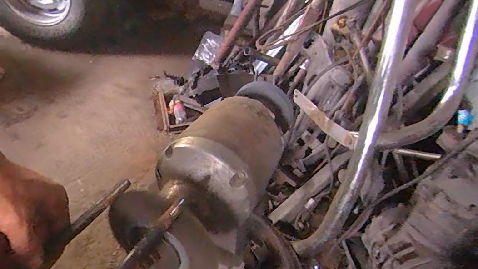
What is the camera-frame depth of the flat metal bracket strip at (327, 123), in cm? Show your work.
Edge pixels: (293, 98), (355, 143)
Real span across the line of sight ≈ 21.1 cm
Apparent span = sqrt((355 - 293)^2 + (143 - 98)^2) = 77 px
Focal length ≈ 300 px
Depth = focal length * real span / apparent span = 300 * 21.1 / 77 = 82.2 cm
